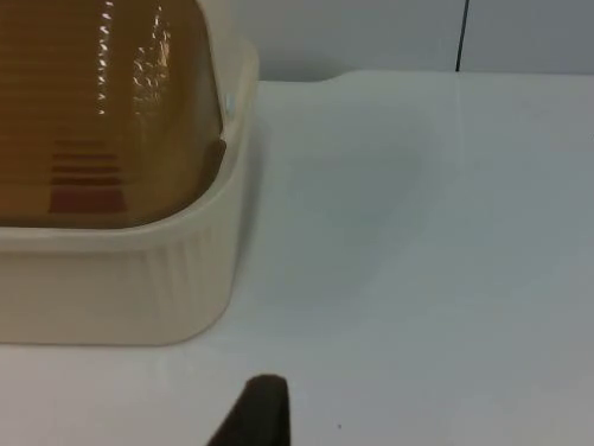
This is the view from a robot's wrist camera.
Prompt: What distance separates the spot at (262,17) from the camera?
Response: 78.1 cm

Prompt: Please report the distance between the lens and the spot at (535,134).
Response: 71.9 cm

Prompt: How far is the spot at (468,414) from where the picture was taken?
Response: 48.5 cm

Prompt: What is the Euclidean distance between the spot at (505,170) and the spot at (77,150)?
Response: 40.8 cm

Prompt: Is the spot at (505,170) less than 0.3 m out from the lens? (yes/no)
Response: No

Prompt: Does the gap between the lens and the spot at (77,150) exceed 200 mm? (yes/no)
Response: Yes

